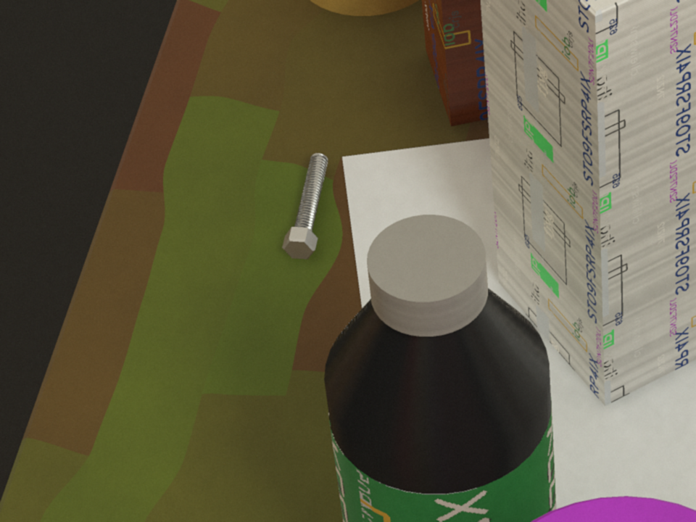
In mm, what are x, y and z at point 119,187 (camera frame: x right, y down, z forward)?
(-76, -25, 945)

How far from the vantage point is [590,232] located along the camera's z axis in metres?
0.812

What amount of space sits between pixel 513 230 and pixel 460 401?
154 millimetres

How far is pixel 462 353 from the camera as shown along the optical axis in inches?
28.28

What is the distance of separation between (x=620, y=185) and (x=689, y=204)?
0.104 feet

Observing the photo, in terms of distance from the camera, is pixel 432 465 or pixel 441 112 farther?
pixel 441 112

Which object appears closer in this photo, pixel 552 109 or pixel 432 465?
pixel 432 465

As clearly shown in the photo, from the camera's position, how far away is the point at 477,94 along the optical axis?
0.942 meters

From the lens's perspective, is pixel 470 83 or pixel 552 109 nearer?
pixel 552 109

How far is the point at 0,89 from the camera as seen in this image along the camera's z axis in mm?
2322

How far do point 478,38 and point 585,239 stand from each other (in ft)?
0.418

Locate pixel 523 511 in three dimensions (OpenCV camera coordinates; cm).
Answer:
(4.7, 6.7, 75.5)

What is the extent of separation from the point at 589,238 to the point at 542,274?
1.93 inches

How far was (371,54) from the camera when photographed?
0.978 metres

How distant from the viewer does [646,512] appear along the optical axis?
2.182 feet

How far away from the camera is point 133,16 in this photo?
2369mm

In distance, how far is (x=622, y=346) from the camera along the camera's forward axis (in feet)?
2.778

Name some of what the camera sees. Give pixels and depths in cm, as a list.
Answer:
- bottle (439, 388): 72.0 cm
